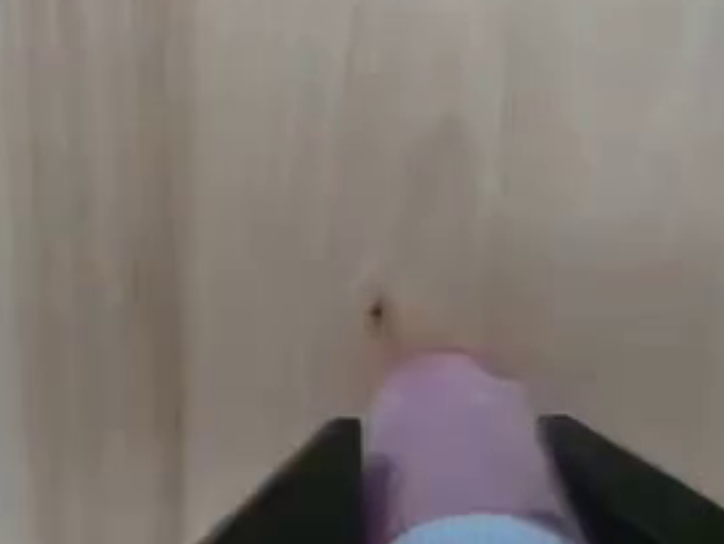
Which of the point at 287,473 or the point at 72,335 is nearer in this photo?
the point at 287,473

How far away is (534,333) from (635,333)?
1.5 cm

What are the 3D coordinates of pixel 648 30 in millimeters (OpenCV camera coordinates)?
(41, -34, 125)

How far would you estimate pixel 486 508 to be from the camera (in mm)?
70

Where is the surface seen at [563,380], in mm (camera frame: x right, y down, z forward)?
(31, 17, 131)

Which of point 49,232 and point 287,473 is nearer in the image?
point 287,473

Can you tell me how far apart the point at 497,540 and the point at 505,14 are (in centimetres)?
8.3

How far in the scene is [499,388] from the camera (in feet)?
0.392

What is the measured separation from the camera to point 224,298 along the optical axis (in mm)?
130

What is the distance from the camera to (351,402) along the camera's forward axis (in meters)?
0.131

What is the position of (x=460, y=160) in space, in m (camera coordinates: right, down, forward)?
(0.014, -0.016, 0.127)

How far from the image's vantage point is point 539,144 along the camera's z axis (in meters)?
0.127

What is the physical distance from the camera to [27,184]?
0.424 ft

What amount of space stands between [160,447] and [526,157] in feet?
0.231

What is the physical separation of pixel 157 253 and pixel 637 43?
76 mm

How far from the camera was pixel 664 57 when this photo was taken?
125 mm

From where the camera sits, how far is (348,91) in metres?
0.127

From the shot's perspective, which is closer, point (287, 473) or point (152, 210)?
point (287, 473)

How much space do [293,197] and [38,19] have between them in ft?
0.145

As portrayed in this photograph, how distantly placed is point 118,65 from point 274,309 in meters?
0.042

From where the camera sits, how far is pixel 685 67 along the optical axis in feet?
0.411
